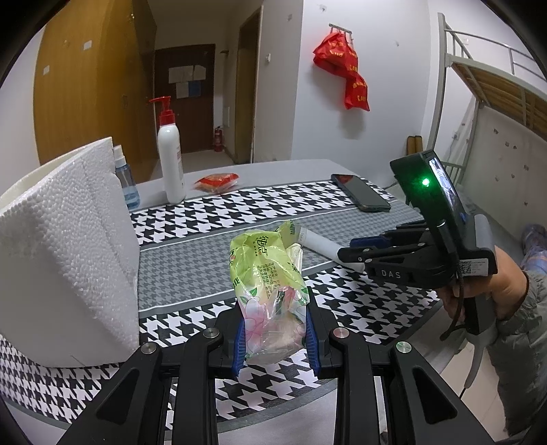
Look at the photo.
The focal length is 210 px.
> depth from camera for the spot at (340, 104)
49.6 inches.
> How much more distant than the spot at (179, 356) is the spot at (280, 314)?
1.1 inches.
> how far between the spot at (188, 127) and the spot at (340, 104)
114.8 inches.
